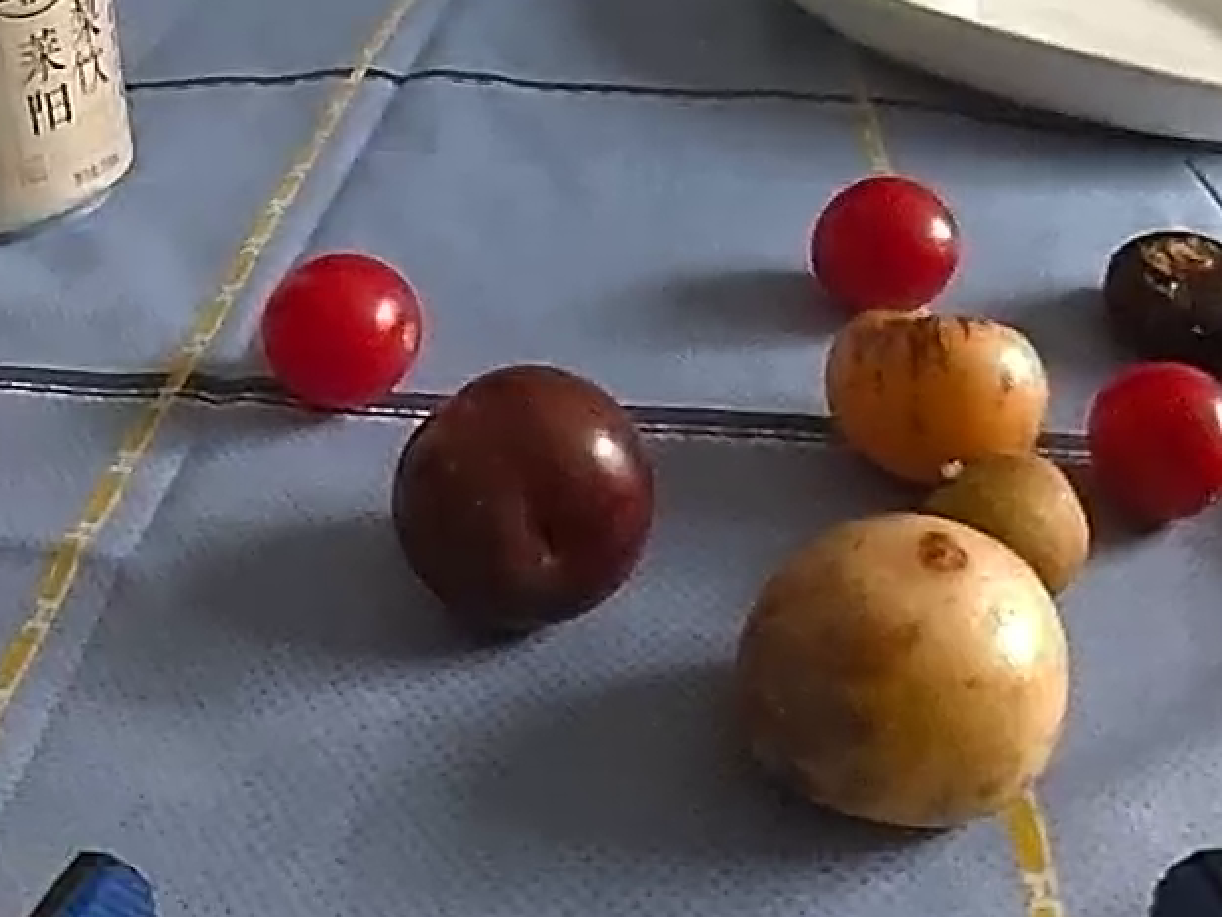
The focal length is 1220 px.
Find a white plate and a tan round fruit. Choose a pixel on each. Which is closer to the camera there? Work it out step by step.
White plate: at (1068, 4), depth ≈ 45.6 cm
Tan round fruit: at (904, 648), depth ≈ 14.8 cm
Comparison: 14.8 < 45.6
Closer: tan round fruit
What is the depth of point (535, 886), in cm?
15.4
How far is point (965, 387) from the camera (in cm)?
20.0
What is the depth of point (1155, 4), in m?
0.467
